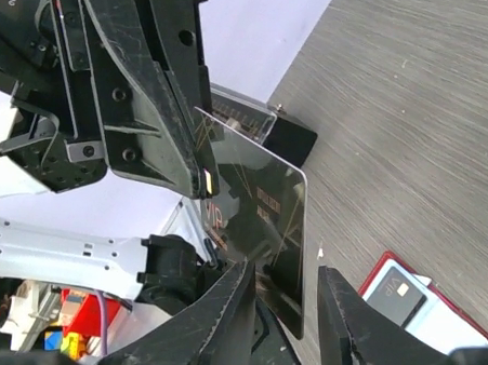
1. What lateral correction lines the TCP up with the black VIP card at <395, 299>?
I'd say 10.1 centimetres right.
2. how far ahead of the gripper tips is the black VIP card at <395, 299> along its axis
Roughly 14.2 centimetres.
